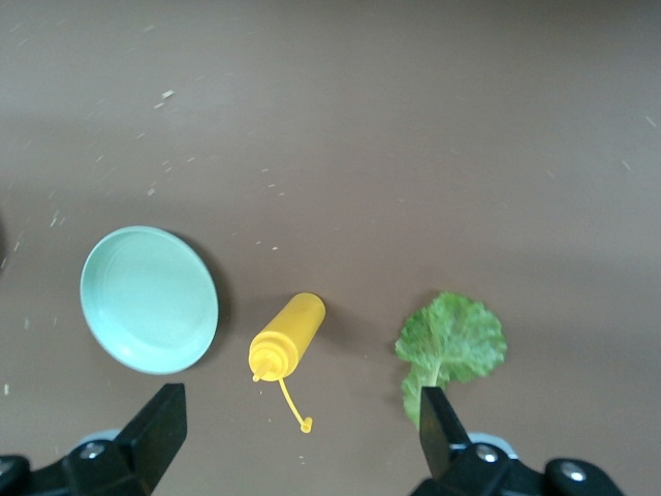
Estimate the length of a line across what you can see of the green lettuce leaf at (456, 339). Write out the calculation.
Real size ≈ 12.2 cm
Edges: (408, 375), (492, 314)
Apparent size = √((492 − 408)² + (375 − 314)²) = 104 px
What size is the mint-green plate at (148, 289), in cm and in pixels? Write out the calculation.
Real size ≈ 20.0 cm
Edges: (149, 227), (149, 372)
Apparent size = 372 − 227 = 145 px
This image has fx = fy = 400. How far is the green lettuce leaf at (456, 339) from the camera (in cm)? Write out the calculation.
Depth = focal length × real size ÷ apparent size = 400 × 12.2 ÷ 104 = 46.9 cm
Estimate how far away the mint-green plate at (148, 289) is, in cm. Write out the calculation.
Depth = focal length × real size ÷ apparent size = 400 × 20.0 ÷ 145 = 55.2 cm
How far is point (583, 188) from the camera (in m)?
0.42
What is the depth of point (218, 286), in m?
0.52
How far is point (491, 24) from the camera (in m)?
0.40
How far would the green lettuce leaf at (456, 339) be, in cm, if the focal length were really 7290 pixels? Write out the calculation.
Depth = focal length × real size ÷ apparent size = 7290 × 12.2 ÷ 104 = 855.2 cm
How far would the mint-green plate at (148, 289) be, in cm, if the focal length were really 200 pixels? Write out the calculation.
Depth = focal length × real size ÷ apparent size = 200 × 20.0 ÷ 145 = 27.6 cm
